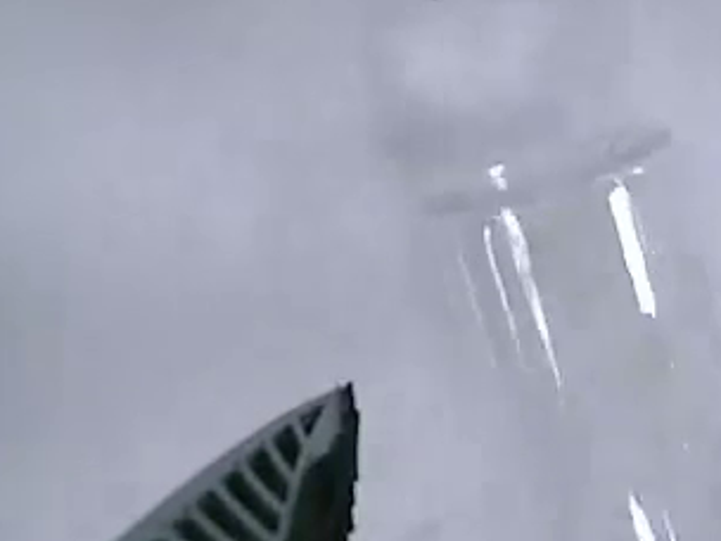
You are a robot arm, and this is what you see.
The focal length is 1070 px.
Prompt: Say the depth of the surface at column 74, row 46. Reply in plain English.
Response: From the viewpoint of this photo, the surface at column 74, row 46 is 17.8 cm away.

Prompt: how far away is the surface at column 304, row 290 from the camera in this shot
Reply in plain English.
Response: The z-distance from the camera to the surface at column 304, row 290 is 18.3 cm.

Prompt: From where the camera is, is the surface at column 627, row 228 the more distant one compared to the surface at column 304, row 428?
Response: yes

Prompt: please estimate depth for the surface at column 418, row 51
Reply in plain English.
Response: The camera is separated from the surface at column 418, row 51 by 17.5 cm.

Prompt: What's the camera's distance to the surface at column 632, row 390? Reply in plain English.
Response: From where the picture was taken, the surface at column 632, row 390 is about 18.4 cm away.

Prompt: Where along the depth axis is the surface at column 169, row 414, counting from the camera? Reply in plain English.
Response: From the lens, the surface at column 169, row 414 is about 18.8 cm away.

